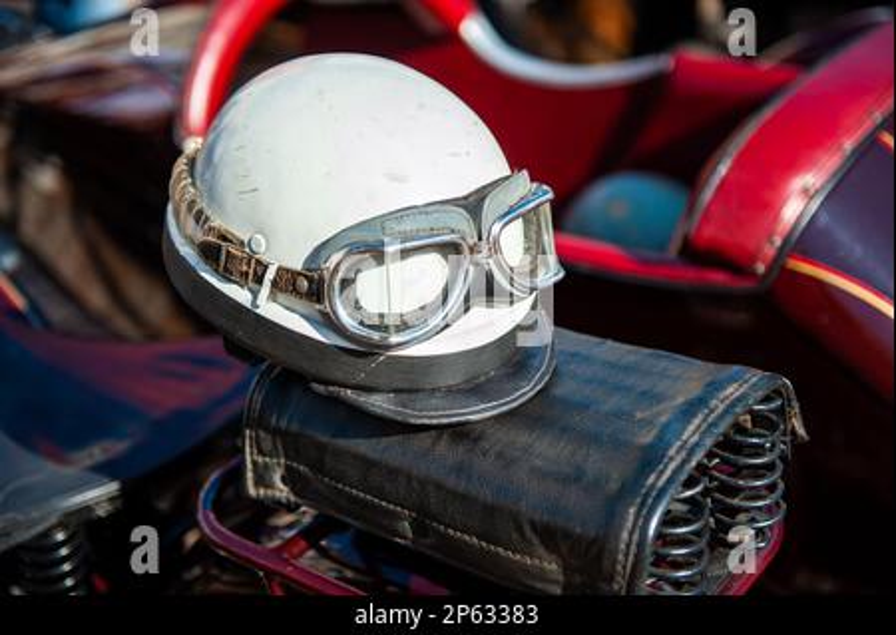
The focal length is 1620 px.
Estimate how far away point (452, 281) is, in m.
1.052
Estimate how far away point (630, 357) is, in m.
1.123
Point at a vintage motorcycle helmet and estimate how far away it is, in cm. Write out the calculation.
Location: (369, 241)
Edge pixels: (210, 130), (552, 369)
Size in the image = √((552 − 210)² + (369 − 130)²) = 417 px
Real size ≈ 27.5 cm
Depth = focal length × real size ÷ size in the image = 1620 × 27.5 ÷ 417 = 106.8 cm
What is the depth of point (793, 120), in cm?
148.1
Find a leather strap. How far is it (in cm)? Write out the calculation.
Location: (231, 243)
Edge pixels: (172, 186), (321, 303)
Size in the image = √((321 − 172)² + (303 − 186)²) = 189 px
Real size ≈ 12.6 cm
Depth = focal length × real size ÷ size in the image = 1620 × 12.6 ÷ 189 = 108.0 cm
